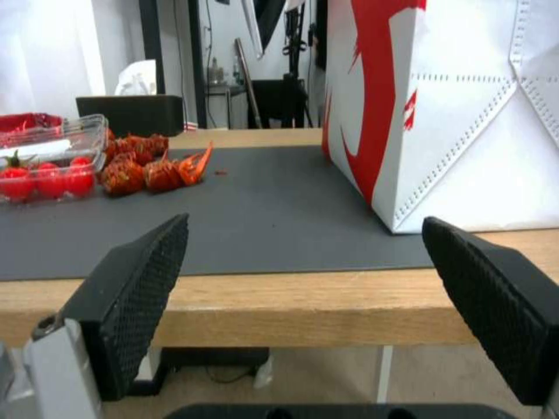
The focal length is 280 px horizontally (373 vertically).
need distance the surface at 88,213 to the surface at 132,51
Answer in cm. Number only. -> 77.7
need distance the surface at 364,85 to the surface at 26,101
Answer in cm. Number only. -> 96.3
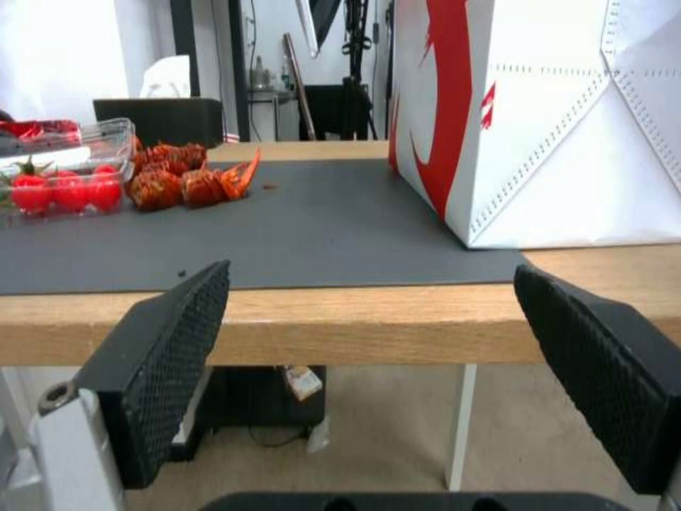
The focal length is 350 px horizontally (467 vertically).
need distance the surface at 514,335 to the surface at 620,202
Answer in cm. Number only. -> 15.0
need distance the surface at 145,310 to the surface at 62,43
Answer in cm. Number only. -> 92.1
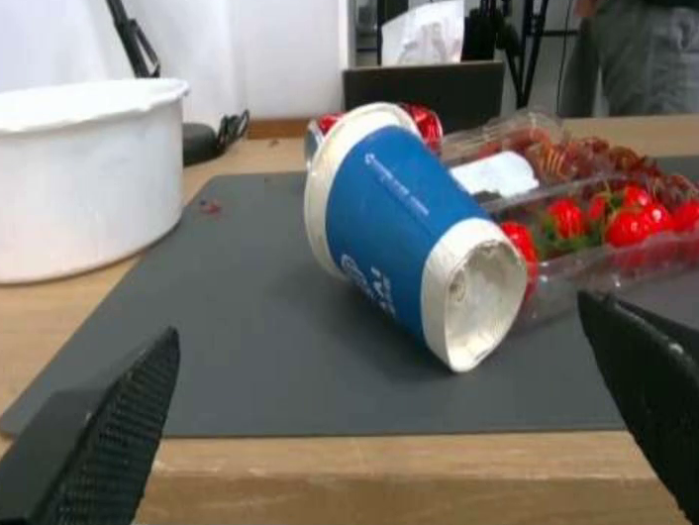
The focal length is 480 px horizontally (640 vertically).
need distance the surface at 107,419 to the surface at 163,226
Answer in cm. Number only. -> 34.2
need distance the surface at 620,512 to the surface at 339,342
Answer in cm. Number only. -> 14.4
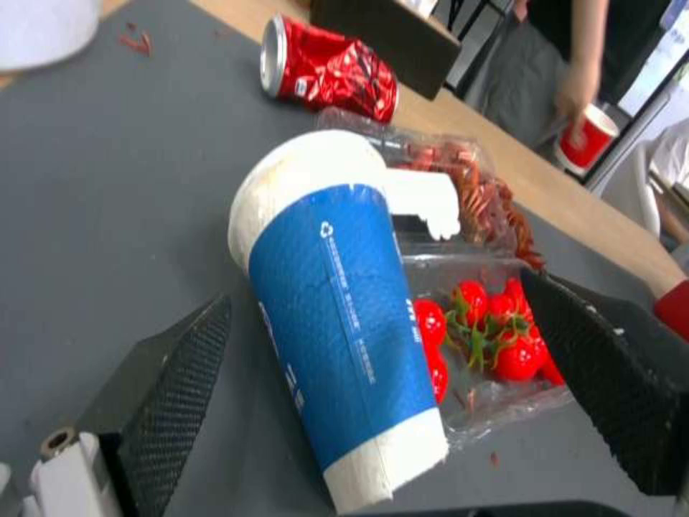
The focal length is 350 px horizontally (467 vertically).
need distance the surface at 339,452 to the surface at 245,369
Answer in cm. Number only. -> 7.0
need distance the surface at 341,184 to the surface at 657,464
Answer in cm. Number only. -> 12.1
